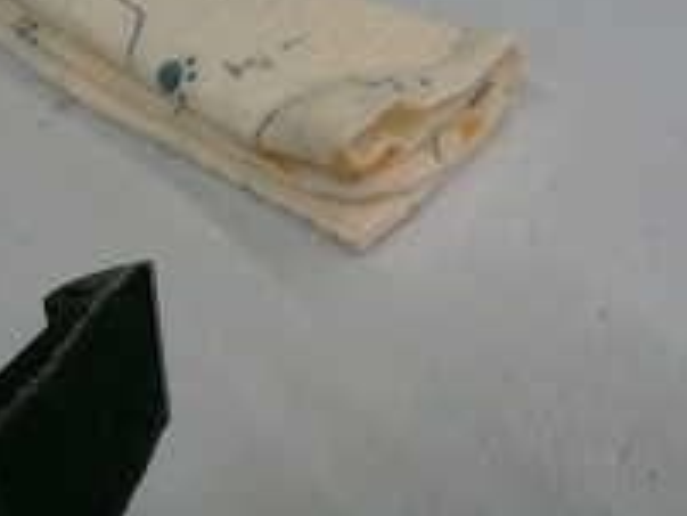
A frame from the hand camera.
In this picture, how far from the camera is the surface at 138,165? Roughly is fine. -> roughly 23 cm
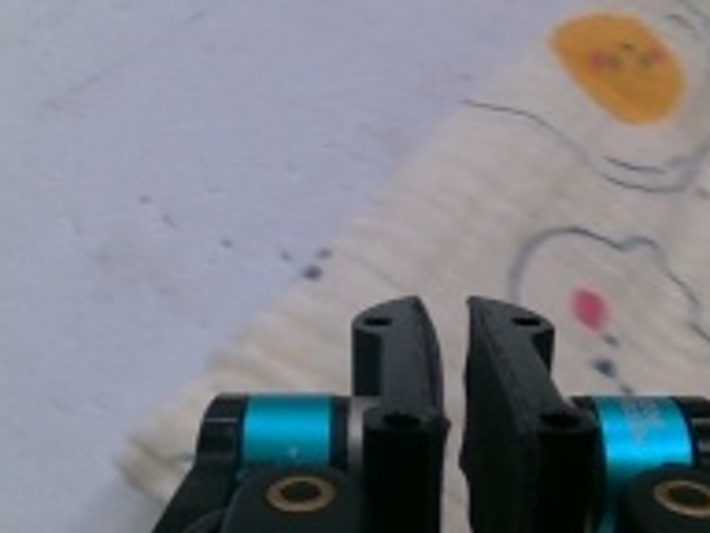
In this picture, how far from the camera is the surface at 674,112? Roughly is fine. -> roughly 21 cm
